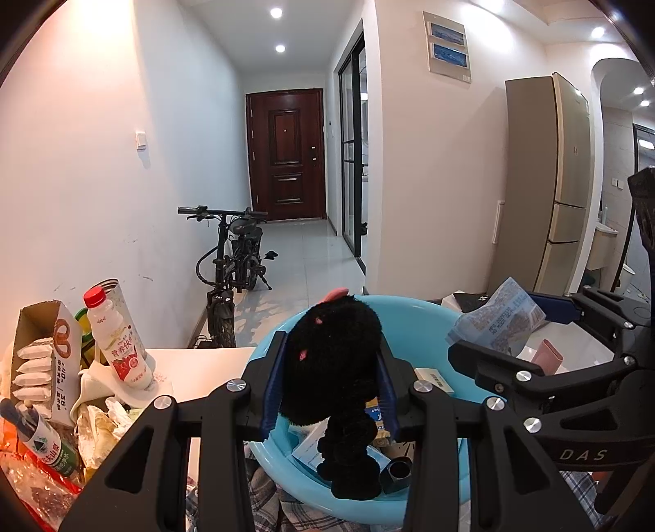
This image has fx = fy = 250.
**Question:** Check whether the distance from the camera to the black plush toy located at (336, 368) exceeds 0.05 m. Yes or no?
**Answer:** yes

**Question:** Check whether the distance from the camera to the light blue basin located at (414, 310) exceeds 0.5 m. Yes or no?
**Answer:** no

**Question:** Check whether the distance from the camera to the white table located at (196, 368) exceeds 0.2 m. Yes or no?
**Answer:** yes

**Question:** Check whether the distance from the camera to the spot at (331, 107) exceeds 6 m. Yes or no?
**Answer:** no

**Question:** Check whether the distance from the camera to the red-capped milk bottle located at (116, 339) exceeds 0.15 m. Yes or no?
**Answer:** yes

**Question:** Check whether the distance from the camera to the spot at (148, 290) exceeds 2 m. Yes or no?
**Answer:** no

